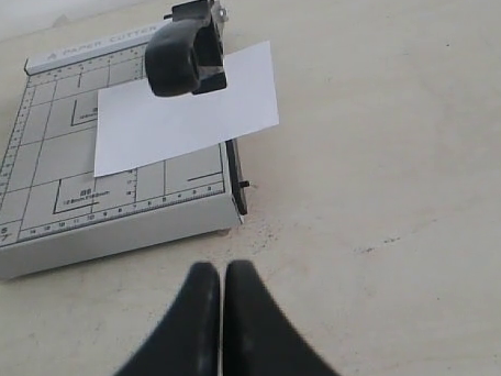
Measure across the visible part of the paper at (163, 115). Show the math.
True size ≈ 13.8 cm
Edge pixels: (97, 135), (274, 83)
Size in the image = √((274 - 97)² + (135 - 83)²) = 184 px
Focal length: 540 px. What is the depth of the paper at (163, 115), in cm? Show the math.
Distance from the camera = focal length · true size / size in the image = 540 · 13.8 / 184 = 40.5 cm
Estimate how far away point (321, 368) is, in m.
0.077
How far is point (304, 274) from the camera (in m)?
0.321
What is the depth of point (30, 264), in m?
0.364
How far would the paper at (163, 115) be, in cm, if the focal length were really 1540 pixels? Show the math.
Distance from the camera = focal length · true size / size in the image = 1540 · 13.8 / 184 = 115.5 cm
